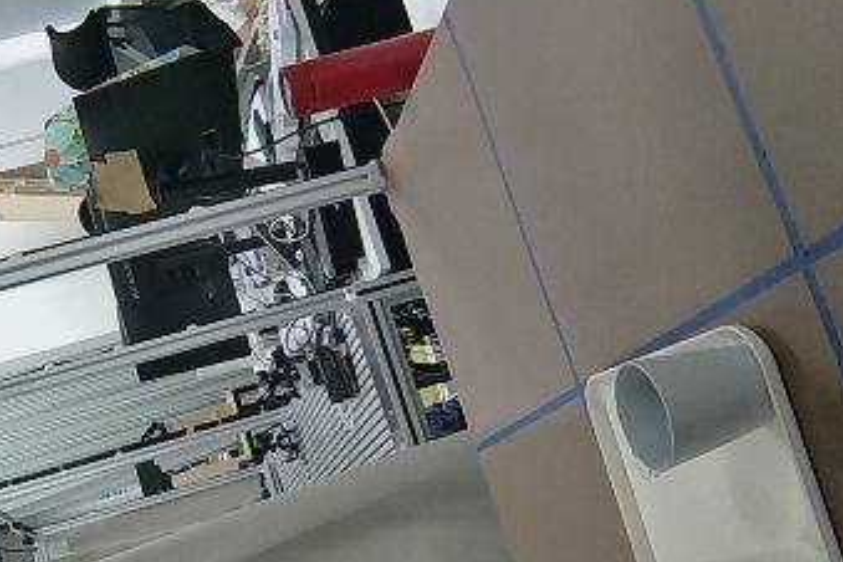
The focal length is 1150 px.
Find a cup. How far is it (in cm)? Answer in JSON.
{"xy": [687, 404], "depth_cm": 73.0}
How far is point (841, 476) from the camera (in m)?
0.71
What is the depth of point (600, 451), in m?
1.08
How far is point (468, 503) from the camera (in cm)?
204.4
